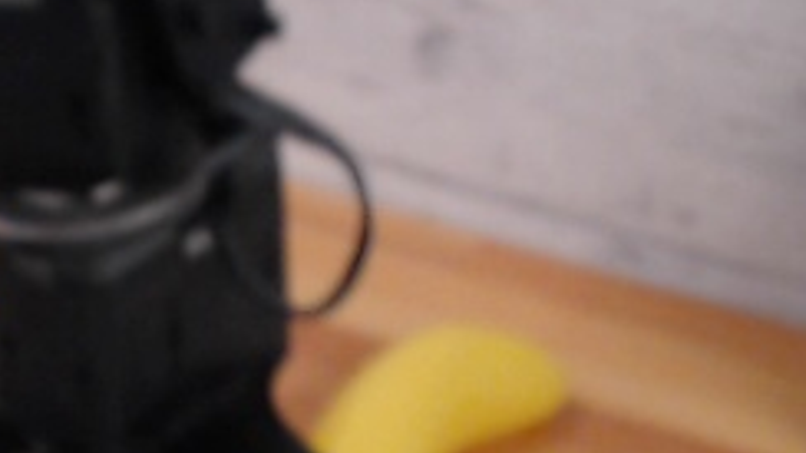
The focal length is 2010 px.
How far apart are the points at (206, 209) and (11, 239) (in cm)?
3.6
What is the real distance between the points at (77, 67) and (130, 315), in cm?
4.3
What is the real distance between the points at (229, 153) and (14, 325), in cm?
4.4
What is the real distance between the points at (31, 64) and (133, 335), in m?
0.047
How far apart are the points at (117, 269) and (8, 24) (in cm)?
4.1
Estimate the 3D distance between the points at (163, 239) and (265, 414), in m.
0.036
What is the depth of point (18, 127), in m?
0.296
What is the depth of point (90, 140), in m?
0.292
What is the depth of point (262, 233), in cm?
33.0
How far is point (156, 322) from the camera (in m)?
0.317
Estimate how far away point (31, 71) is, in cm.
29.0
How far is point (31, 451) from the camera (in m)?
0.330
